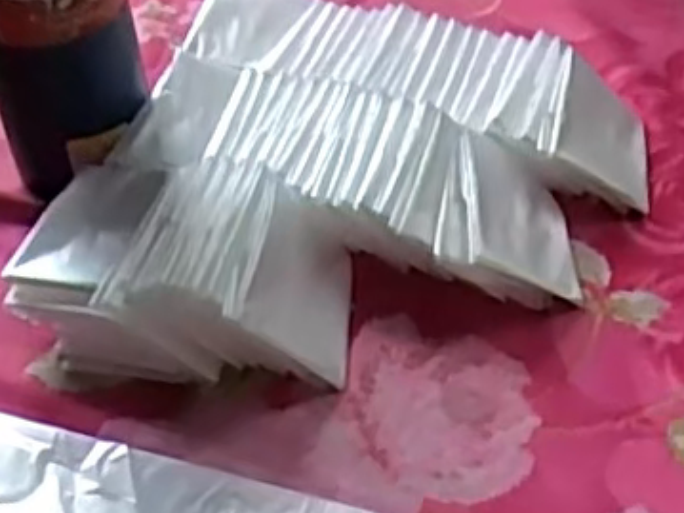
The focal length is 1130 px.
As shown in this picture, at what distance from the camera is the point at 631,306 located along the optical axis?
1.718ft

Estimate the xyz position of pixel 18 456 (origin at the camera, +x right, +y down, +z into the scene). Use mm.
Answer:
(-135, 84, 477)

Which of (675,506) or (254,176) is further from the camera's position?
(254,176)

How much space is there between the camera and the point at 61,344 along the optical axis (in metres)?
0.53

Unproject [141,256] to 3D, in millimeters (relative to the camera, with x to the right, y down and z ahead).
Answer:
(-88, 0, 502)

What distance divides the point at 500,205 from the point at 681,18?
24.3 centimetres

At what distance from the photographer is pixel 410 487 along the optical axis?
1.508ft

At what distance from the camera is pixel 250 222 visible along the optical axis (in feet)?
1.66

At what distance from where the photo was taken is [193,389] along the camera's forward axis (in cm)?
50.4

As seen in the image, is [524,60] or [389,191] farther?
[524,60]

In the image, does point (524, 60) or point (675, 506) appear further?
point (524, 60)

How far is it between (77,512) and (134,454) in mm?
34

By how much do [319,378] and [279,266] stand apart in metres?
0.06

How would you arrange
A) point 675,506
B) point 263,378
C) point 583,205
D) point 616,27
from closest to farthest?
point 675,506 < point 263,378 < point 583,205 < point 616,27

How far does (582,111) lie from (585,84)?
18 millimetres

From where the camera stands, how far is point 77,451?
47.7 centimetres

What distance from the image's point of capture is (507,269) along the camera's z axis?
51.6 centimetres

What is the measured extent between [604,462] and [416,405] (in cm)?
8.4

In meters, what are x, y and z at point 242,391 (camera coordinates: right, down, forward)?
(-0.044, 0.060, 0.504)

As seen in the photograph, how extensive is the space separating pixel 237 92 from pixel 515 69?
0.15 m

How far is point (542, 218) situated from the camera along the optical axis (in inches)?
21.72

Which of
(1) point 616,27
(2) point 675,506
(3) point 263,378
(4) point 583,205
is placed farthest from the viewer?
(1) point 616,27

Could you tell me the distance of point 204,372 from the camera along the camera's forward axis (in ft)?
1.65
